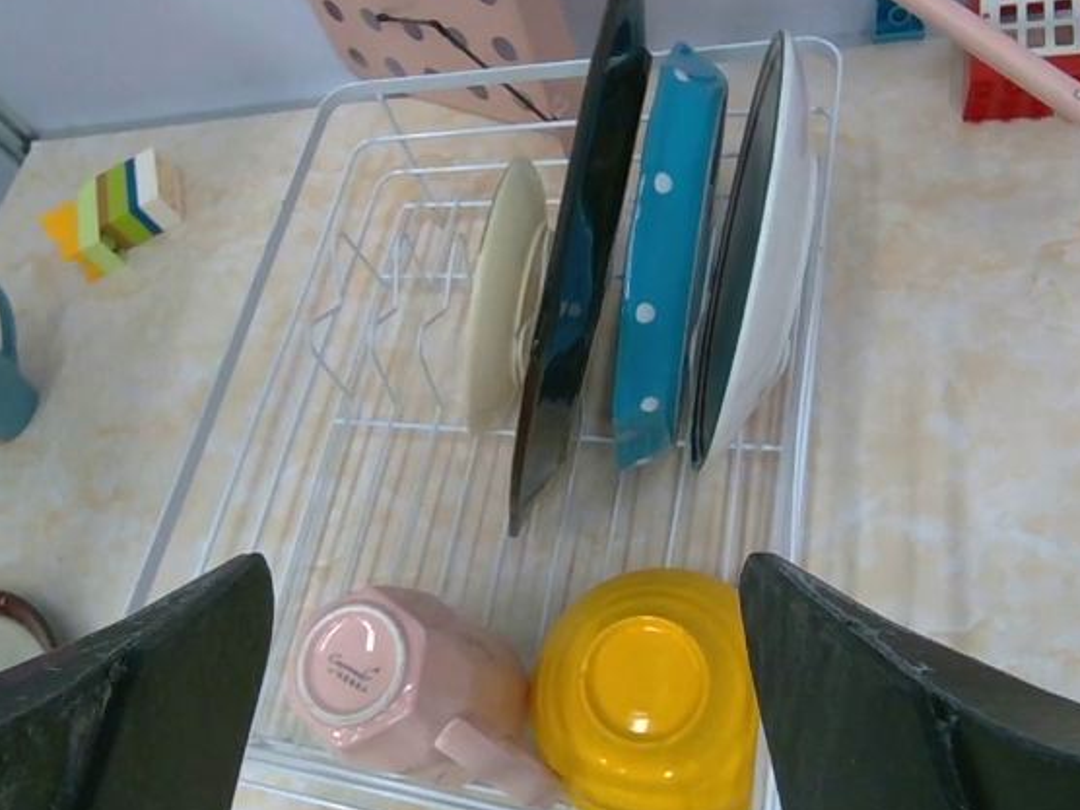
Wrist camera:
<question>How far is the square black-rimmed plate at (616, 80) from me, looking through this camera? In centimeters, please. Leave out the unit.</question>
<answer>31</answer>
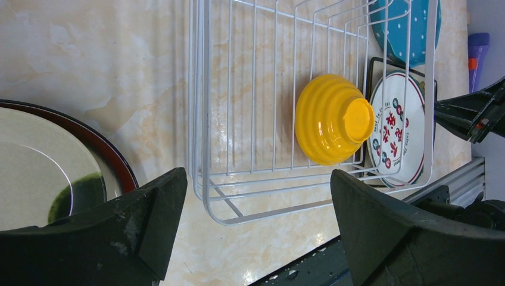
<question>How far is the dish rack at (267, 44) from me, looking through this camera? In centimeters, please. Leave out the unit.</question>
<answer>33</answer>
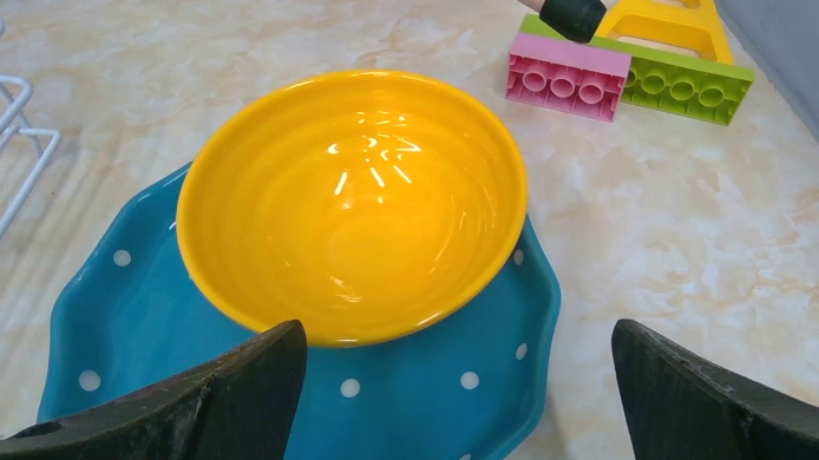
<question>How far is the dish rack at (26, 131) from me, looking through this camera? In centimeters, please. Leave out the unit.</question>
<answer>25</answer>
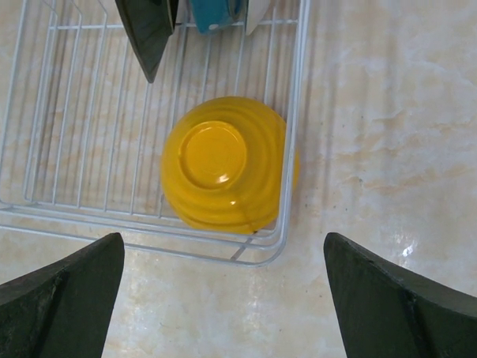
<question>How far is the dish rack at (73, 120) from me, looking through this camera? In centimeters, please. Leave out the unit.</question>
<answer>38</answer>
